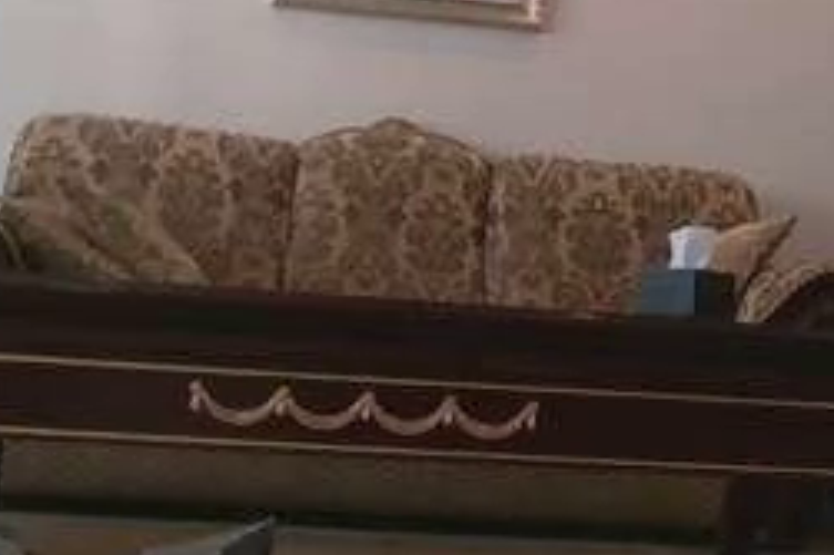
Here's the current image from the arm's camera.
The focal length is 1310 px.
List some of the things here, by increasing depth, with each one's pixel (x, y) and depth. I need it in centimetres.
- black tissue box: [666, 290]; 210.4 cm
- floral cushion: [224, 201]; 344.7 cm
- floral cushion: [387, 207]; 351.1 cm
- floral cushion: [566, 234]; 353.5 cm

